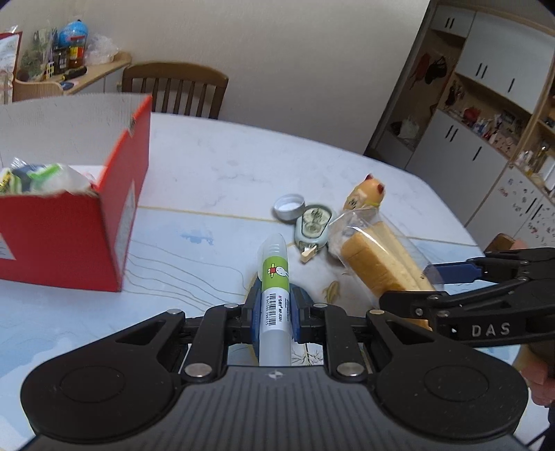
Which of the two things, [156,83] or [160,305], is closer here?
[160,305]

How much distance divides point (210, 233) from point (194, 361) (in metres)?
0.223

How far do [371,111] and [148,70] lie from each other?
110.2 cm

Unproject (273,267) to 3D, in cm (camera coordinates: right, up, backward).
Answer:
(-0.1, -2.3, -16.1)

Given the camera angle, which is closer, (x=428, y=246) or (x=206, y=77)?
(x=428, y=246)

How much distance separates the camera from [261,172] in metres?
0.405

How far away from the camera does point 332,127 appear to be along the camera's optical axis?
1259 mm

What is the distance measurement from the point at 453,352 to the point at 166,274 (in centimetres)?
22.7

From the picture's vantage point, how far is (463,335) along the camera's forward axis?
0.099 m

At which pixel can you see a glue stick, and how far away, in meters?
[274, 288], 0.145 meters

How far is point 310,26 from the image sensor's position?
0.874 metres

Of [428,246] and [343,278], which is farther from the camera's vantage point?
[428,246]

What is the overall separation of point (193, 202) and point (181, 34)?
972 mm

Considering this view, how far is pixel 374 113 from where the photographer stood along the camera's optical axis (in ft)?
4.029

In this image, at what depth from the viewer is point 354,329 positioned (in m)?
0.090

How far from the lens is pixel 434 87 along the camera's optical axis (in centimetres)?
220.6

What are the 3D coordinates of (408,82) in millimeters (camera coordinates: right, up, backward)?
(1602, 1774, -2440)

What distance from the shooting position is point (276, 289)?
0.144 m
